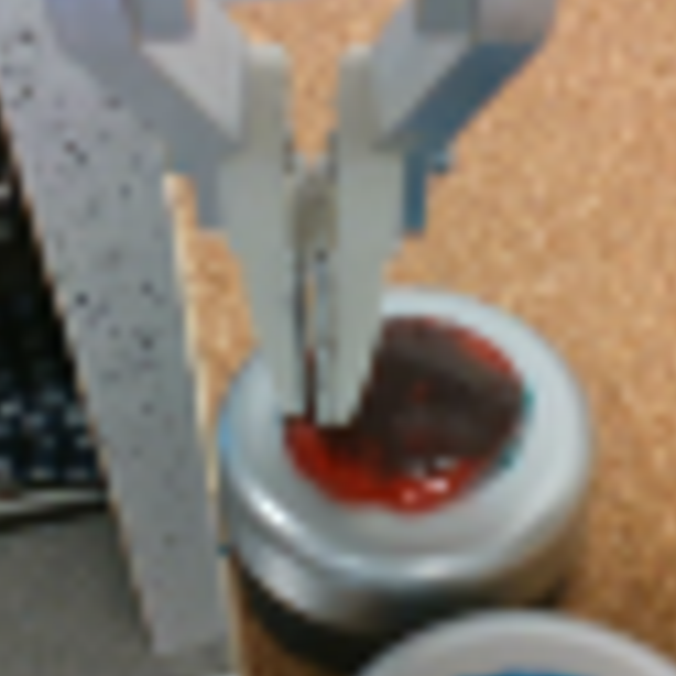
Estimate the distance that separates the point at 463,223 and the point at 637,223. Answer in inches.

Approximately 1.7 in

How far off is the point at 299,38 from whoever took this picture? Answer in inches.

Approximately 14.0 in

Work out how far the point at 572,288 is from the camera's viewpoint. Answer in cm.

Approximately 27.4 cm

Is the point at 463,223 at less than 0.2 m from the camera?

No

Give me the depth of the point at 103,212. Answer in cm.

Approximately 111.2 cm

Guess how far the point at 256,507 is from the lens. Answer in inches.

Approximately 7.7 in

